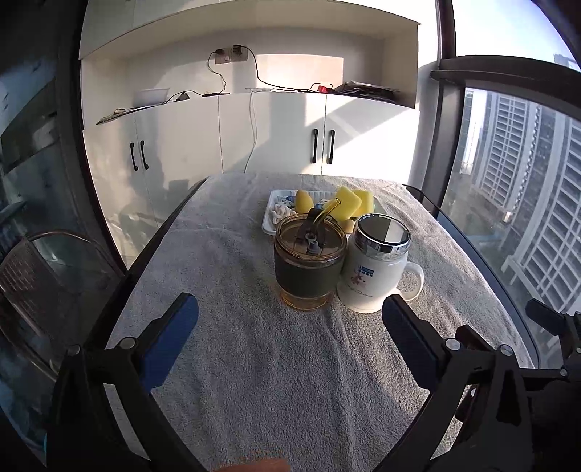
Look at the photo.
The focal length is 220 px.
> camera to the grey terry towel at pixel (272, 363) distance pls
0.230 m.
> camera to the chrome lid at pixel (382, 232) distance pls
0.254 m.
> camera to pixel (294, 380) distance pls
0.214 m.
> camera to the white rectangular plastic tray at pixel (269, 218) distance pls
0.454 m.
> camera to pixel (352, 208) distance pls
0.431 m.
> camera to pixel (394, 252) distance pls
0.239 m.
